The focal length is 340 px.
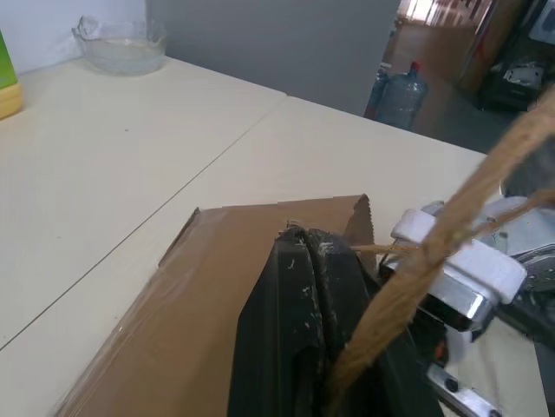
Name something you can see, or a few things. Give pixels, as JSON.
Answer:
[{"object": "looped cord handle", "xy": [408, 286]}]

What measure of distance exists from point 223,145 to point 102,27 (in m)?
0.427

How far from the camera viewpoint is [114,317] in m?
0.270

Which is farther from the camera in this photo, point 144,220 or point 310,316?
point 144,220

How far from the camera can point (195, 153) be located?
0.466 m

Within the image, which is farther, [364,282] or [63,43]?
[63,43]

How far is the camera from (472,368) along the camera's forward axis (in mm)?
283

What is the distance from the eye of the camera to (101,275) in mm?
298

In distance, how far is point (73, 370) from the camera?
0.774ft

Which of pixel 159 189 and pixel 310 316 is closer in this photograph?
pixel 310 316

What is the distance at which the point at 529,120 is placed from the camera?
0.230ft

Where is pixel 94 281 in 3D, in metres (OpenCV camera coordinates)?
(-0.160, 0.061, 0.292)

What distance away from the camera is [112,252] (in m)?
0.319

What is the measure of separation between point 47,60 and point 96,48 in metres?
0.108

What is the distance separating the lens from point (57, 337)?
9.90 inches

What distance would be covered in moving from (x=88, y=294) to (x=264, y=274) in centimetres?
26.6

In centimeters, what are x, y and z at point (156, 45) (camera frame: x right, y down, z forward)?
(-23.8, -32.1, 65.5)

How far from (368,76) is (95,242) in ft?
1.988
